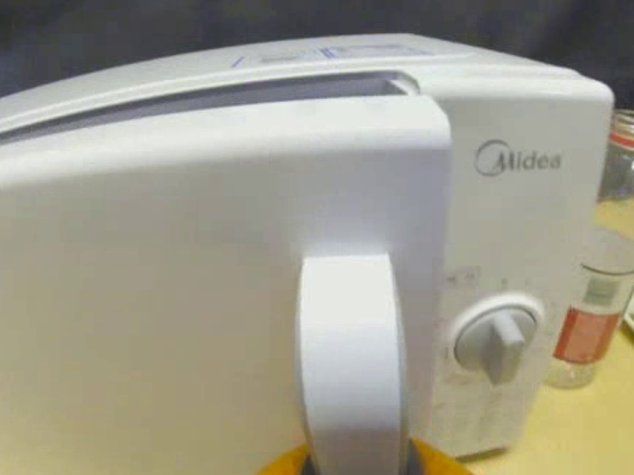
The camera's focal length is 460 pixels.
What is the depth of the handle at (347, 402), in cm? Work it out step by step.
Physical span ~ 2.1 cm
Edges: (301, 405), (402, 400)
Span in pixels = sqrt((402 - 301)**2 + (405 - 400)**2) = 101 px
Depth = focal length * physical span / span in pixels = 460 * 2.1 / 101 = 9.6 cm
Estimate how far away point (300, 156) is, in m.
0.090
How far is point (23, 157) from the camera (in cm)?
8.8
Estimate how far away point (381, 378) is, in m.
0.089
